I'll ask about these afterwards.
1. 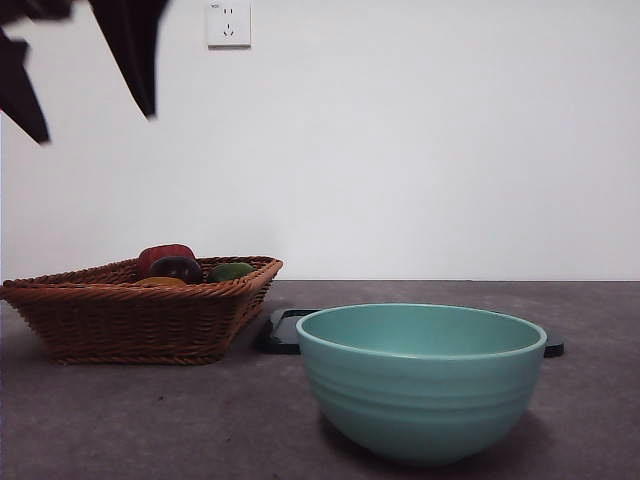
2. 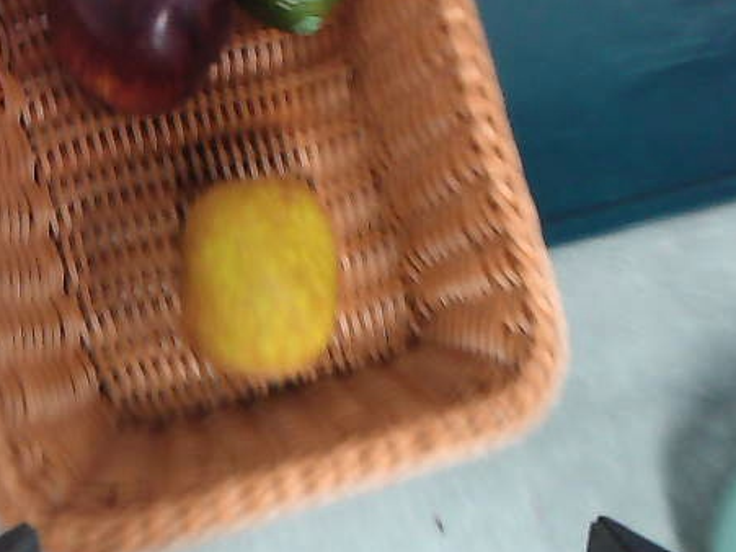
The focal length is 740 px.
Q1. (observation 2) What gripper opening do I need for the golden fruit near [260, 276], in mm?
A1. 54 mm

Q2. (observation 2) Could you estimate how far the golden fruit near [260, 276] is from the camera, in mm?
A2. 246 mm

